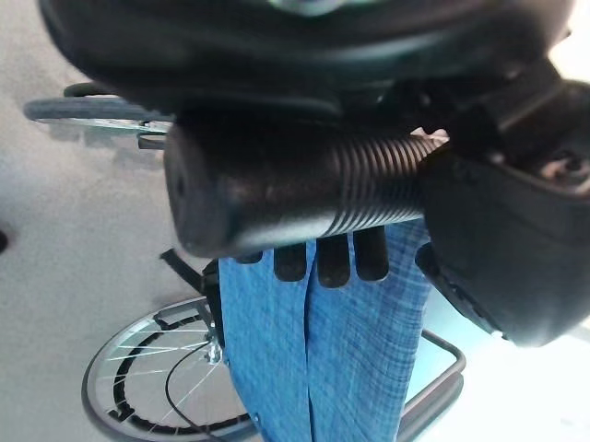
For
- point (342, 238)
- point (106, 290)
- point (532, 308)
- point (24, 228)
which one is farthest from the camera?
point (106, 290)

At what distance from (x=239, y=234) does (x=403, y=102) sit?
0.049 m

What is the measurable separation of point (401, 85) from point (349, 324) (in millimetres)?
176

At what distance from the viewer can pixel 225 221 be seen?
4.9 centimetres

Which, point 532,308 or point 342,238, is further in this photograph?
point 342,238

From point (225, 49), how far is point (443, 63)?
0.038 m

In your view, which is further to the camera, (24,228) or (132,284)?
(132,284)

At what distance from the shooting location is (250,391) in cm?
43.0

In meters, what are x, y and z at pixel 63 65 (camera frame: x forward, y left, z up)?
(0.553, 0.492, 0.329)

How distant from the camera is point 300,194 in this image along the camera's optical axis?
56mm

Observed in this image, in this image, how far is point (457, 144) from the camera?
6.2 cm

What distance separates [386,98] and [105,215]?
77.9cm

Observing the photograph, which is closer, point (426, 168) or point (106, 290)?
point (426, 168)

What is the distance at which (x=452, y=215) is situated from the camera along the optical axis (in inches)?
2.67

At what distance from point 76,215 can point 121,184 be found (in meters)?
0.115

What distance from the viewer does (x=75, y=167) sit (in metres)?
0.606

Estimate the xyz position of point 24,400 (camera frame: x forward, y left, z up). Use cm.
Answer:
(62.9, 66.0, -39.6)

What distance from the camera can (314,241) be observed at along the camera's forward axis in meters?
0.212

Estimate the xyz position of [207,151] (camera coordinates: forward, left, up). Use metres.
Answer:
(0.049, 0.018, 0.014)

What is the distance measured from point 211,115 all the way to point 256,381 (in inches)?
16.54

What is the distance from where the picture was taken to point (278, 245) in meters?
0.061

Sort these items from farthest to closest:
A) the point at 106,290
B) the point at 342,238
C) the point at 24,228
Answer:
the point at 106,290 → the point at 24,228 → the point at 342,238

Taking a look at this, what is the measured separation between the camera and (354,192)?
0.216ft
